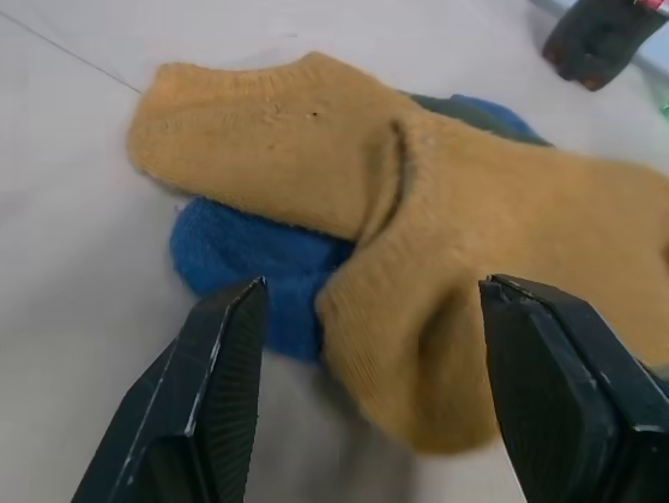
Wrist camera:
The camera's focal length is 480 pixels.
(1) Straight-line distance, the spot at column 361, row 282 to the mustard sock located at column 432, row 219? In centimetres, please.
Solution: 3.2 centimetres.
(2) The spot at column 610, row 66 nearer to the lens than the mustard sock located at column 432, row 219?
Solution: No.
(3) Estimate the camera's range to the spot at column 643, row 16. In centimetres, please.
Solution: 30.7 centimetres.
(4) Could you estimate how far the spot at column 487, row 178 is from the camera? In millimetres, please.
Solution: 150 millimetres.
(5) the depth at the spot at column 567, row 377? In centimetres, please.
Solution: 6.3 centimetres.
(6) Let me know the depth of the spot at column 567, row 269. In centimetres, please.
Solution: 14.3 centimetres.
